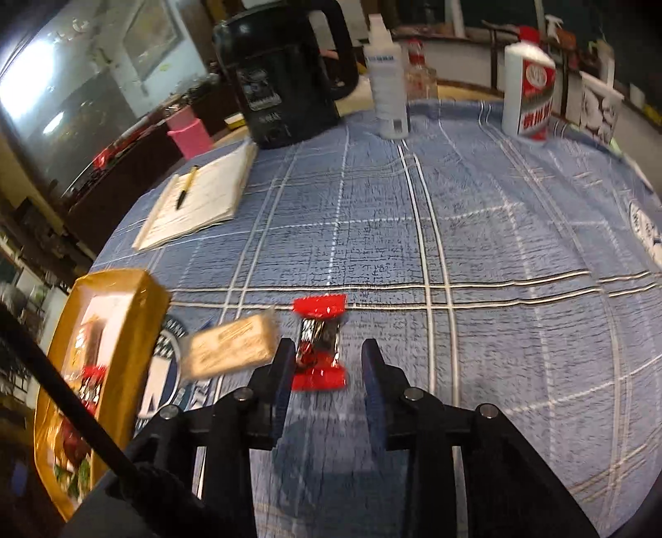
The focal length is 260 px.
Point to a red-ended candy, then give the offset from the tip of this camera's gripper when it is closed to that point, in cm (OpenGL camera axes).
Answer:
(319, 344), offset (-0.7, -0.3, -2.4)

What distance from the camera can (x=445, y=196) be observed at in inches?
8.19

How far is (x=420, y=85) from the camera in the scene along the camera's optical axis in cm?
26.5

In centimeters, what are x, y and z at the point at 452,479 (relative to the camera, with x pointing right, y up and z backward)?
(3.0, -4.8, -4.2)

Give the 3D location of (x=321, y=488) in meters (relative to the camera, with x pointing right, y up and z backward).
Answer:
(-0.004, -0.117, -0.108)

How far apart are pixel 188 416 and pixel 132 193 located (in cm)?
137.8

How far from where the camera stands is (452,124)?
285mm

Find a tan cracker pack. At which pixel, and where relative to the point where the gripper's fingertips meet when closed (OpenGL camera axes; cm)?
(230, 350), offset (-6.9, -1.3, -3.5)

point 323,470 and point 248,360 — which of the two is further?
point 248,360

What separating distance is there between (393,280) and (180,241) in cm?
25.2

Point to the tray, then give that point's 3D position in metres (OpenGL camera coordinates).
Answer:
(137, 315), at (-0.168, -0.031, -0.177)

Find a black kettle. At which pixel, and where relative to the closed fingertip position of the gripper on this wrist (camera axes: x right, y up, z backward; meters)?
(286,79), offset (-0.059, 0.311, -0.137)

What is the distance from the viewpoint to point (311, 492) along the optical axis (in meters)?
0.107

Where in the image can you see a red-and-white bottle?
(532, 95)

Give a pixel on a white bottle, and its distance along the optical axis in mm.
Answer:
(387, 79), 222 mm

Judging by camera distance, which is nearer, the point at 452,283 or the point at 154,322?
the point at 452,283

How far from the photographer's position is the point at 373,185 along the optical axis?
0.239 m

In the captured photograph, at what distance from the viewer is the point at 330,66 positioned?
0.282 metres

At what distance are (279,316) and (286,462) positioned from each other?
0.332 feet

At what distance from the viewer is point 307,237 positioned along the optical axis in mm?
219

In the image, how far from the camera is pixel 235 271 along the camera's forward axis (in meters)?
0.218

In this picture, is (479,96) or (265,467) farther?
(479,96)
